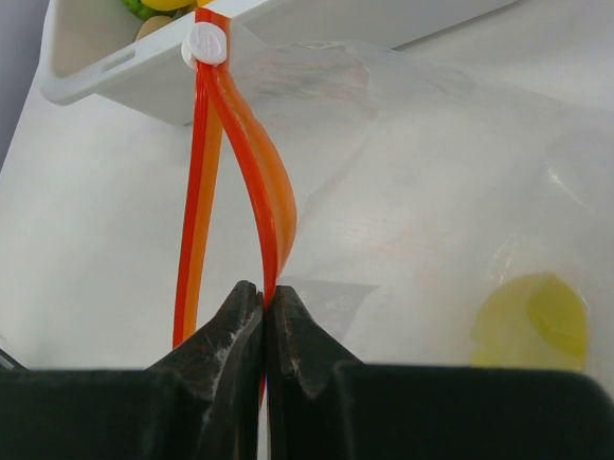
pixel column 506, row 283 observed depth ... 32.3 cm
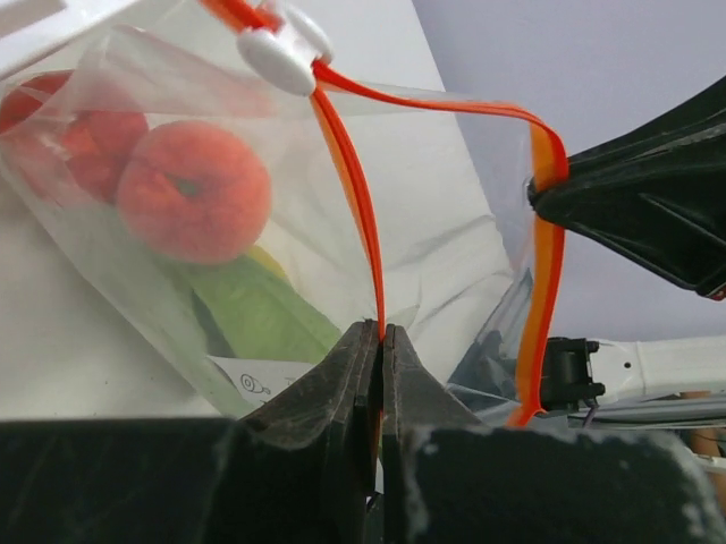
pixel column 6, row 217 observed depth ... 26.6 cm
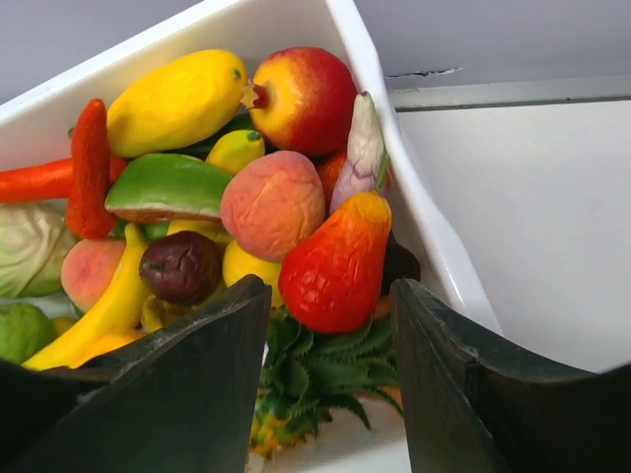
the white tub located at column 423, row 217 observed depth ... 20.9 cm
